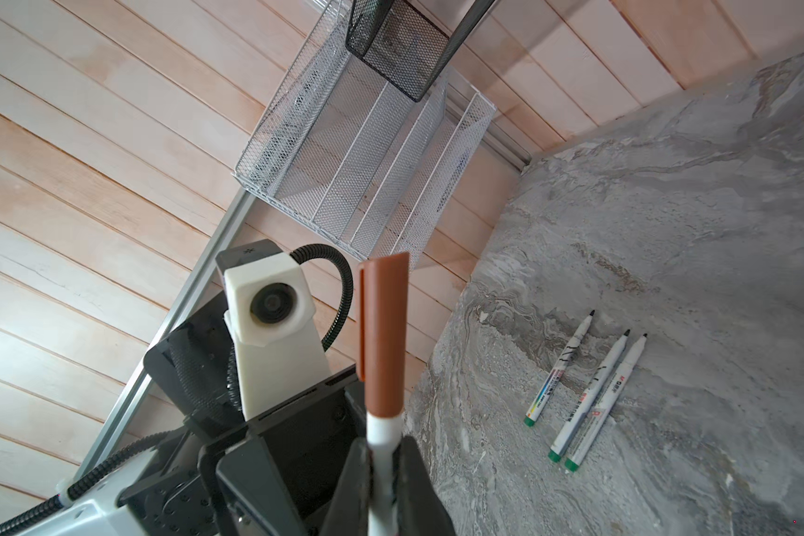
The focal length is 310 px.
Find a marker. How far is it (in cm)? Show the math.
Pixel: (532, 414)
Edge pixels: (527, 424), (593, 310)
Span in pixels = sqrt((593 - 527)**2 + (424 - 310)**2) = 132 px
True span ~ 13.9 cm
Depth = focal length * true span / span in pixels = 310 * 13.9 / 132 = 32.6 cm
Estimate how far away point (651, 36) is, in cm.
39.2
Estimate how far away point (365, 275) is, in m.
0.071
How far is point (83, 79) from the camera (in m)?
0.512
